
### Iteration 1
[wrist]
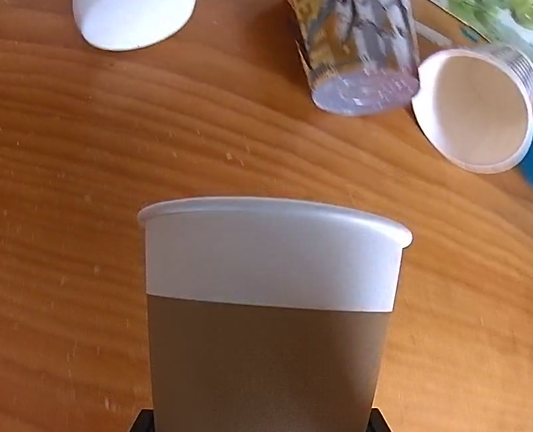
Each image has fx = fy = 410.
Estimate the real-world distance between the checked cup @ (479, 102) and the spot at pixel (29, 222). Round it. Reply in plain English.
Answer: roughly 0.24 m
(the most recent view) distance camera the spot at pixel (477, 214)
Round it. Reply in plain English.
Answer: The camera is 0.23 m from the spot at pixel (477, 214).

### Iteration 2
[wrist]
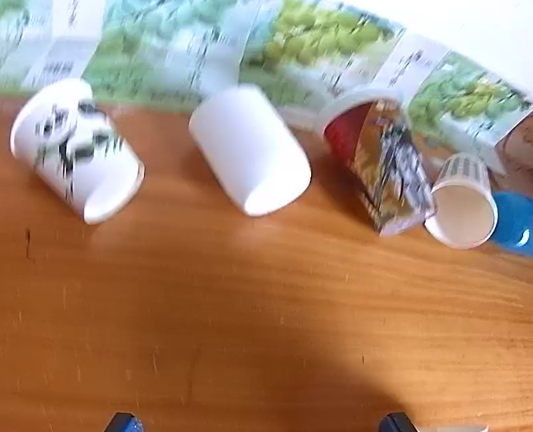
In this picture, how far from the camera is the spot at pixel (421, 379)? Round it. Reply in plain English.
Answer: It's 0.29 m away.
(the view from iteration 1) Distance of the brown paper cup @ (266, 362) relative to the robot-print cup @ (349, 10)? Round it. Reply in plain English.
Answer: My estimate is 0.17 m.
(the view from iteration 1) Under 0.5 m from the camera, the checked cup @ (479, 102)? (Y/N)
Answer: Y.
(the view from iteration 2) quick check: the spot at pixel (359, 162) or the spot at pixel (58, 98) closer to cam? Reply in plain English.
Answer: The spot at pixel (58, 98), I think.
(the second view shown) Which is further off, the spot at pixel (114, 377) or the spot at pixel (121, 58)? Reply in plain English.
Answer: The spot at pixel (121, 58) is further away.
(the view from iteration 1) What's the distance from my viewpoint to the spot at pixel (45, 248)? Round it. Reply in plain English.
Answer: Depth: 0.16 m.
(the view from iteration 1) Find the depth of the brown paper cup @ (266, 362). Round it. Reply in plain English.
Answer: I'd estimate 0.07 m.
